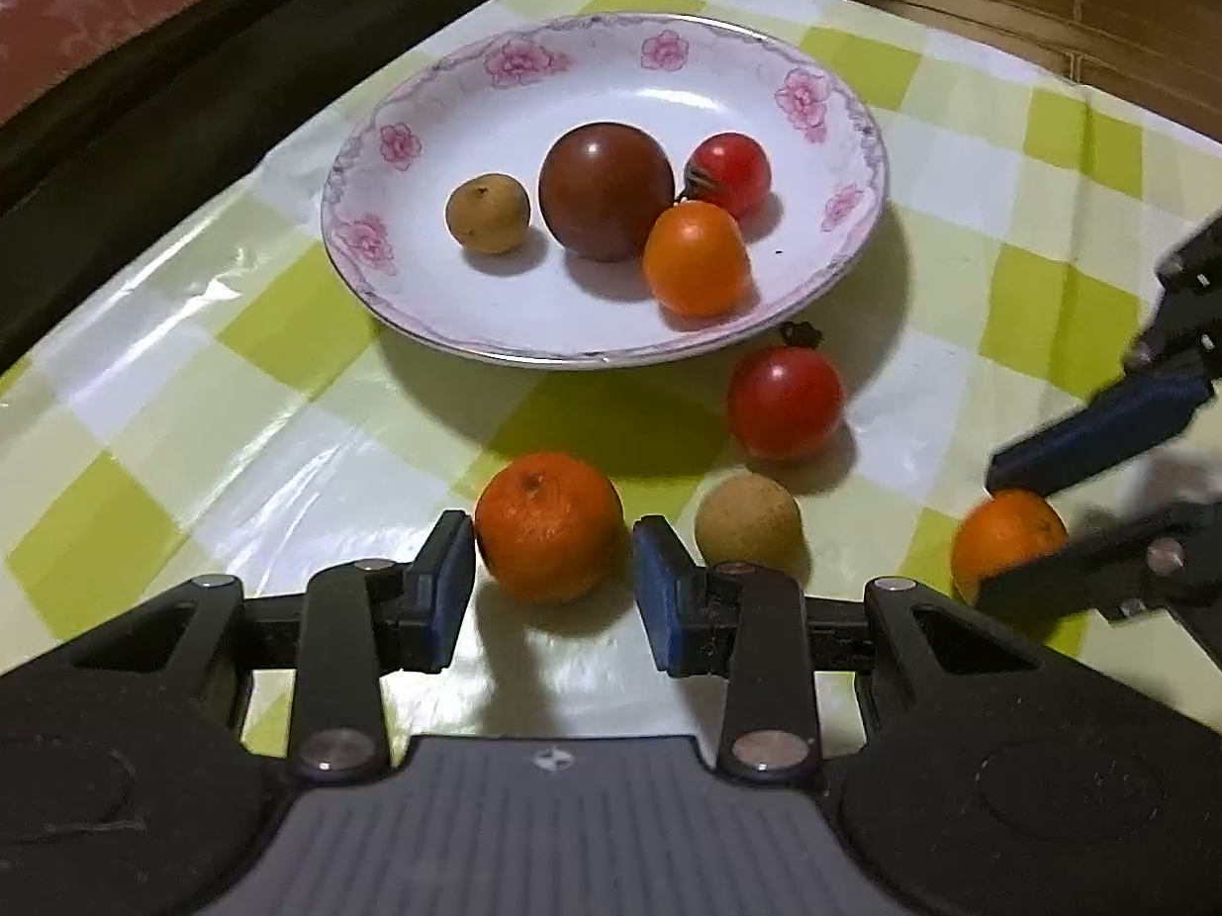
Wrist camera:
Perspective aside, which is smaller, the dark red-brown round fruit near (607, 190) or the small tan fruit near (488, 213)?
The small tan fruit
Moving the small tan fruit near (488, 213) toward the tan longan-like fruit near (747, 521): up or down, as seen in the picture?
Down
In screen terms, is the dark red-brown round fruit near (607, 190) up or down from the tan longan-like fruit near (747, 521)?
Up
